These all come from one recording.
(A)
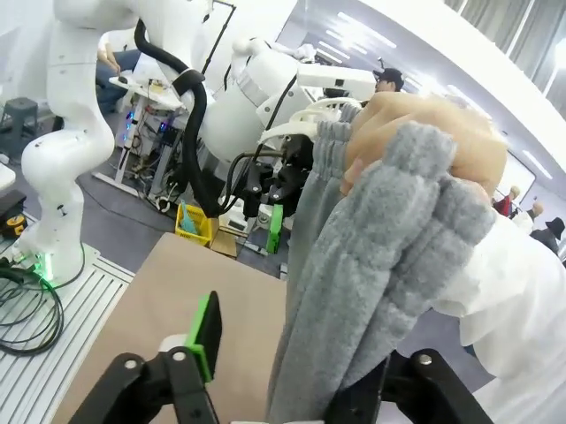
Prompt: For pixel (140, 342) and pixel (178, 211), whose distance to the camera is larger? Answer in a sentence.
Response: Of pixel (140, 342) and pixel (178, 211), the camera is farther from pixel (178, 211).

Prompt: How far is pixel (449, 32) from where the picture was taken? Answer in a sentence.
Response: The range from the camera to pixel (449, 32) is 3.09 m.

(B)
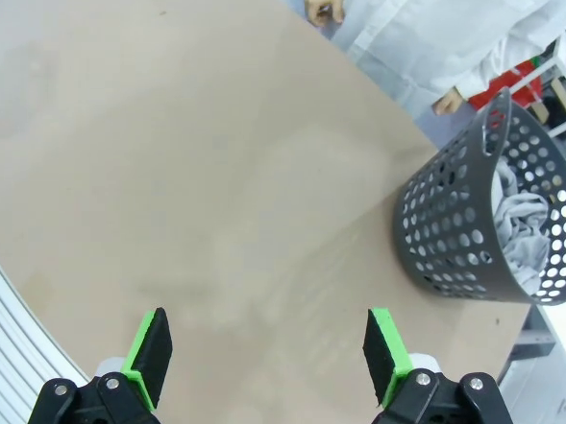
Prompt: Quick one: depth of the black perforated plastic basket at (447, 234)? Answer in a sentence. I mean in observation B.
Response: The distance from the camera to the black perforated plastic basket at (447, 234) comes out to 0.35 m.

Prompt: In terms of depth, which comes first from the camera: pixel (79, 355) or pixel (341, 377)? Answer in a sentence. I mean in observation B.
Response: Between pixel (79, 355) and pixel (341, 377), the one more in the foreground is pixel (79, 355).

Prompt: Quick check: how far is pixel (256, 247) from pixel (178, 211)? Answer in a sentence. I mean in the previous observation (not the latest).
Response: Pixel (256, 247) and pixel (178, 211) are 0.71 m apart.

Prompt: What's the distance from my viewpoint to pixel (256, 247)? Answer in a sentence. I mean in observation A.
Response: The distance between the lens and pixel (256, 247) is 2.64 m.

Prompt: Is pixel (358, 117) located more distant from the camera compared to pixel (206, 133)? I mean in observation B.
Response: yes

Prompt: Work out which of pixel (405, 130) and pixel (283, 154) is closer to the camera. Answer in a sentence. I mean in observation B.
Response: Between pixel (405, 130) and pixel (283, 154), the one closer to the camera is pixel (283, 154).

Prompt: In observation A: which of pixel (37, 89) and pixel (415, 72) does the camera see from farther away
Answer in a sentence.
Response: When pixel (37, 89) and pixel (415, 72) are compared by camera distance, the farther is pixel (415, 72).

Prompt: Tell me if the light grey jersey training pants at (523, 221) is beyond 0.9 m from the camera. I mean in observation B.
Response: no

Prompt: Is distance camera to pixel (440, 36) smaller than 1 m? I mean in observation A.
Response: no

